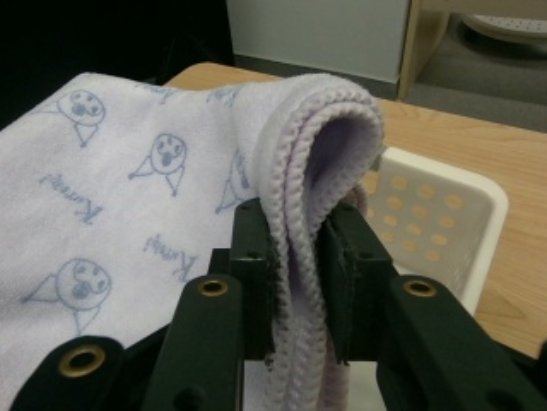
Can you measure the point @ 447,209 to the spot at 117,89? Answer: About 6.9 inches.
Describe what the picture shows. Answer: A black gripper pinches the folded edge of a pale towel with blue cartoon prints above a wooden table, with a white perforated plastic container behind it.
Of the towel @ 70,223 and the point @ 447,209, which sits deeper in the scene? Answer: The point @ 447,209.
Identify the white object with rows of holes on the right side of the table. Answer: It is a white plastic basket.
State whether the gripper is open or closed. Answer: Closed on the fabric.
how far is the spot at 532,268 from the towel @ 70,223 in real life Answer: About 10.5 inches.
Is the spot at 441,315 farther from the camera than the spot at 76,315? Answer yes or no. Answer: No.
